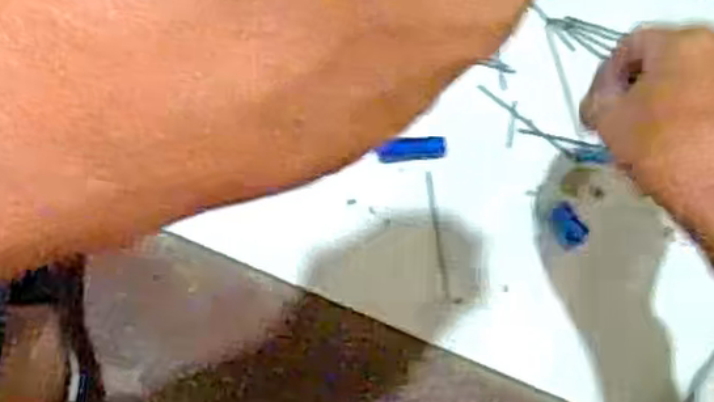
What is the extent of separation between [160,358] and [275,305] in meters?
0.083

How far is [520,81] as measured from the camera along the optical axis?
2.026 ft

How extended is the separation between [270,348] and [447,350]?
0.397 feet

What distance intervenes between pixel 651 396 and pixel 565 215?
0.441 feet

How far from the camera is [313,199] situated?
2.005 ft

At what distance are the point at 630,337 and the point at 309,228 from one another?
232 millimetres

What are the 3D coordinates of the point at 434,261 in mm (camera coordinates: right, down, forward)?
(53, 41, 620)

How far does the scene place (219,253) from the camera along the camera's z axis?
60.1cm

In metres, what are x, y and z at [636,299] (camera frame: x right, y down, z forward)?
(0.191, 0.067, 0.617)

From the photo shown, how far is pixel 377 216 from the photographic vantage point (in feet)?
2.021

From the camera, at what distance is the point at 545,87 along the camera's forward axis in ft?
2.027

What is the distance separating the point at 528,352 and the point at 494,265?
65 mm

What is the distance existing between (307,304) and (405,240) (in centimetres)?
8.0

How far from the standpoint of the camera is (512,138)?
618 millimetres

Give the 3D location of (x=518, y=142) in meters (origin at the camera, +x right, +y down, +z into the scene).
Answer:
(0.111, -0.041, 0.618)

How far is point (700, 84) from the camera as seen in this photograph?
1.172ft

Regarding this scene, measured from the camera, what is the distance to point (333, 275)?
2.013ft

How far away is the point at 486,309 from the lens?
2.045ft
